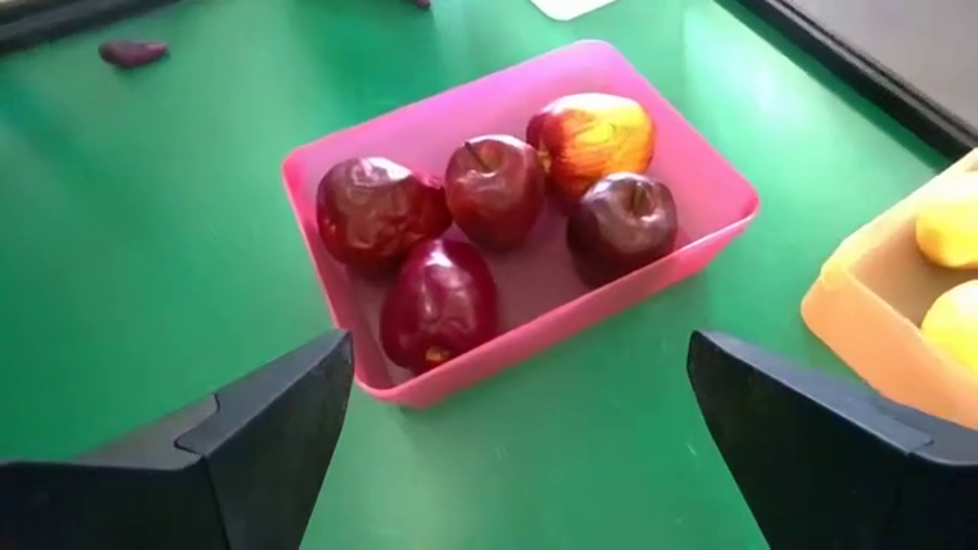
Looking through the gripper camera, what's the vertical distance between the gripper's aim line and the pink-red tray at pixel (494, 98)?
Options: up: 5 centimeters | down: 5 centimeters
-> up: 5 centimeters
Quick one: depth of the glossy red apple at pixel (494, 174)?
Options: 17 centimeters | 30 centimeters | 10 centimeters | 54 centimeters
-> 30 centimeters
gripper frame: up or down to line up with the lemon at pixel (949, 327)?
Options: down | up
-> down
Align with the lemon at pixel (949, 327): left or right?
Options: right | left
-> right
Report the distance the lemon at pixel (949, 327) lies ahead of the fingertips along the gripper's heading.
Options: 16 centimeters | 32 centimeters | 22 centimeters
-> 16 centimeters
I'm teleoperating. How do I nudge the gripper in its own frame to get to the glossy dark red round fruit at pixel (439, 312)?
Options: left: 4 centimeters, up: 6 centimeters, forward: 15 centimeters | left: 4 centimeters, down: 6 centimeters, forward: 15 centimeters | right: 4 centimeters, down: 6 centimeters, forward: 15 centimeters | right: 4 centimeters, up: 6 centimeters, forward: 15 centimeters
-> left: 4 centimeters, down: 6 centimeters, forward: 15 centimeters
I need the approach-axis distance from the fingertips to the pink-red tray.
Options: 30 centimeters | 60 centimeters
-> 30 centimeters
